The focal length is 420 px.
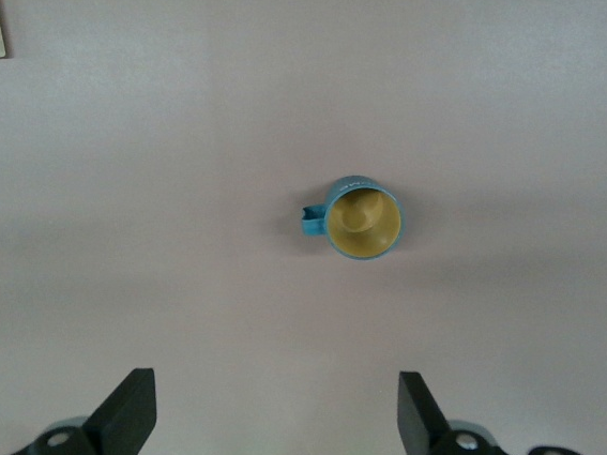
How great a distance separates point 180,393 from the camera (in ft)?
1.982

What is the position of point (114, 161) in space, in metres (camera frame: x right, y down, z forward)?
(-0.235, -0.082, 0.514)

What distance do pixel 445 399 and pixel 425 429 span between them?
557 mm

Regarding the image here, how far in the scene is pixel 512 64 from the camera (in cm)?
47.9

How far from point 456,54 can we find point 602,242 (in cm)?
31.4

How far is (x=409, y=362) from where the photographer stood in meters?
0.587

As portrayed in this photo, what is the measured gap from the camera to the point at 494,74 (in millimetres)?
482

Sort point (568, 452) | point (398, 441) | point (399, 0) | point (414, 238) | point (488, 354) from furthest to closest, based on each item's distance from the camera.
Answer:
point (398, 441), point (488, 354), point (414, 238), point (399, 0), point (568, 452)

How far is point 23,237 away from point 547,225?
685 mm

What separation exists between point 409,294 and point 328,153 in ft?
0.721

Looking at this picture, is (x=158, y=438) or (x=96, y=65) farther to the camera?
(x=158, y=438)

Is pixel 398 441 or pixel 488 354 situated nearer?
pixel 488 354

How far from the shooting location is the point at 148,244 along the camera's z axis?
543 mm

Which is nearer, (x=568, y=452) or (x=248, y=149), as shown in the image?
(x=568, y=452)

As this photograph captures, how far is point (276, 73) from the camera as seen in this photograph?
0.485m

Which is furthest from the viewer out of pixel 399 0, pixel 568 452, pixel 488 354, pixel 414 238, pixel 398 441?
pixel 398 441

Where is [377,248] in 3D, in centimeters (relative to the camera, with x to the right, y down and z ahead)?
(8.4, 2.4, 47.2)

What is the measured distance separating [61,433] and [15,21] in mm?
528

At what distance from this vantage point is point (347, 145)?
506 mm

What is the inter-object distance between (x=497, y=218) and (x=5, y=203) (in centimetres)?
63.1

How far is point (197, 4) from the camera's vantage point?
46.6cm

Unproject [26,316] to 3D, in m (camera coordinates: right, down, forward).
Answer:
(-0.385, 0.123, 0.573)

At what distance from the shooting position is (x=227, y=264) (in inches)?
21.64
